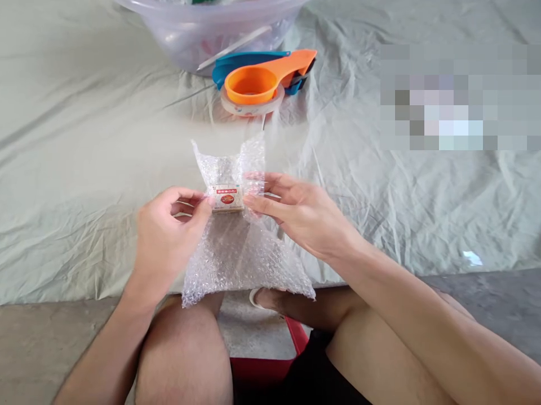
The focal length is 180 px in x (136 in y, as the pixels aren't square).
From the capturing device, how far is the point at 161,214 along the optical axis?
15.0cm

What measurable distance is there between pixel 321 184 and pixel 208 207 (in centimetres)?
19.4

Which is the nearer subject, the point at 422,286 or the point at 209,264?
the point at 422,286

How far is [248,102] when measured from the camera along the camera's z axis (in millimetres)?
275

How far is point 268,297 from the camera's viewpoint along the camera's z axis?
0.59 m

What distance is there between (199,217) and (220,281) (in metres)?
0.13

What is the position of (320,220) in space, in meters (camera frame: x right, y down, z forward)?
(0.042, 0.021, 0.180)

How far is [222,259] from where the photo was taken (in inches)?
9.38

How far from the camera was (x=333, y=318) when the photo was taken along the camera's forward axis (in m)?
0.37

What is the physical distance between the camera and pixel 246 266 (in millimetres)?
237

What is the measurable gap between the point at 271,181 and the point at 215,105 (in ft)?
0.76

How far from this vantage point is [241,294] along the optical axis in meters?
0.68

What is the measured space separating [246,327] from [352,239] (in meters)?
0.77

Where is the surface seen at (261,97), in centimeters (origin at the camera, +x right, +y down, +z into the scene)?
(-1.5, -20.9, 27.7)

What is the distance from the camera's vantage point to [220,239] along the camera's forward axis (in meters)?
0.25

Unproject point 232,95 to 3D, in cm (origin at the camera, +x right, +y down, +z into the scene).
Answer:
(-5.7, -21.6, 26.7)

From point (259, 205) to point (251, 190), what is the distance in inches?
1.37

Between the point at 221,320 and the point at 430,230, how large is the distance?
74.3cm

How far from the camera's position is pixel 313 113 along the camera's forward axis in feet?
1.12
